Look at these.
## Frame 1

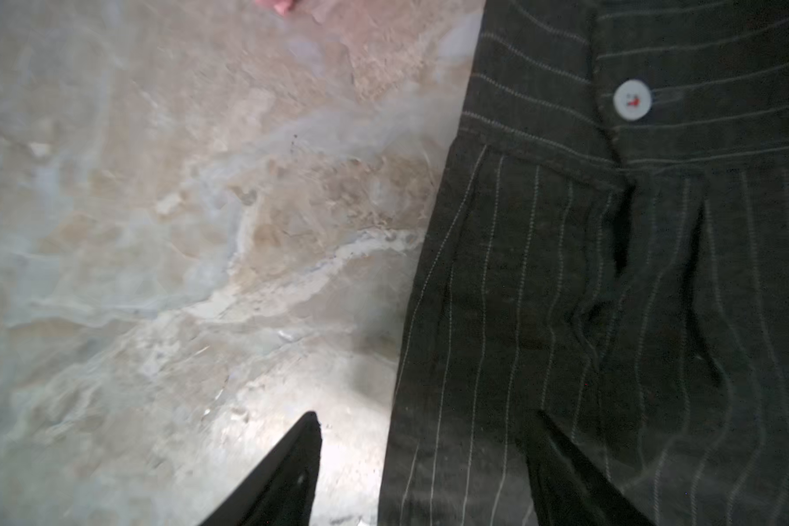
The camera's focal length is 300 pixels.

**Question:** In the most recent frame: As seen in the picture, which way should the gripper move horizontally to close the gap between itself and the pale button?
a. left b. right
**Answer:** b

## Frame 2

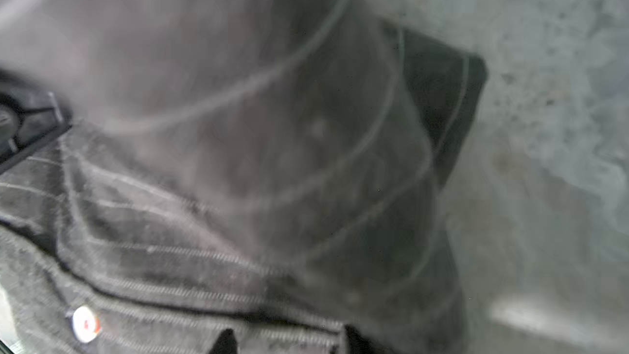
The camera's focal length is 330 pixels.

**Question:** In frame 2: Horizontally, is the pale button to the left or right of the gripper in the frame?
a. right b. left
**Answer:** b

